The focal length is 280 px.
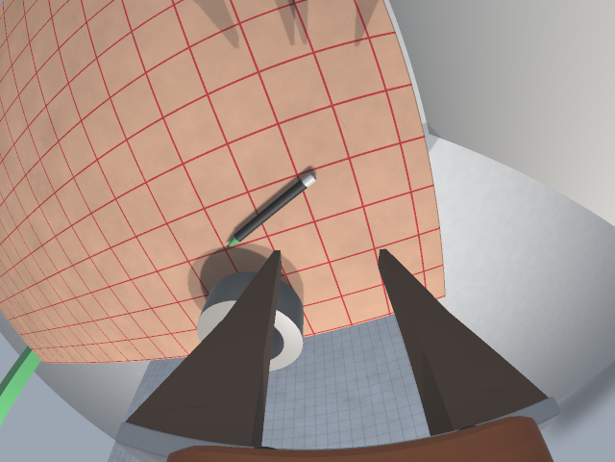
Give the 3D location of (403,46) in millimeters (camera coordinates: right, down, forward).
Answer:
(375, -722, 900)

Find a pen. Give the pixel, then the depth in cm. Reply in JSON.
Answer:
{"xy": [273, 208], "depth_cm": 25.4}

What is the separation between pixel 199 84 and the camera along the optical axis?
0.211m

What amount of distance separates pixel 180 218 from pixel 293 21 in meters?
0.214

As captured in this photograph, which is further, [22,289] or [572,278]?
[572,278]

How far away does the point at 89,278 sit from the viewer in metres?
0.309

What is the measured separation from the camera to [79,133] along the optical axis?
0.223 metres

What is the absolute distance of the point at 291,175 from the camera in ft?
0.820

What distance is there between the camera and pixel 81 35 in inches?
6.85

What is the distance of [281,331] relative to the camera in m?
0.272

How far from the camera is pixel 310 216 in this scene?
0.267 meters

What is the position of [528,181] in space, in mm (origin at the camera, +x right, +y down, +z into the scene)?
(1137, -255, 1130)

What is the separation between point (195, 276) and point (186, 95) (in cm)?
19.3

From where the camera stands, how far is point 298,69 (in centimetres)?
20.8

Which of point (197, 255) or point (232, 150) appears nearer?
point (232, 150)

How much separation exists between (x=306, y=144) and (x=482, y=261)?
1.488m

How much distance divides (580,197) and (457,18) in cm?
51.4
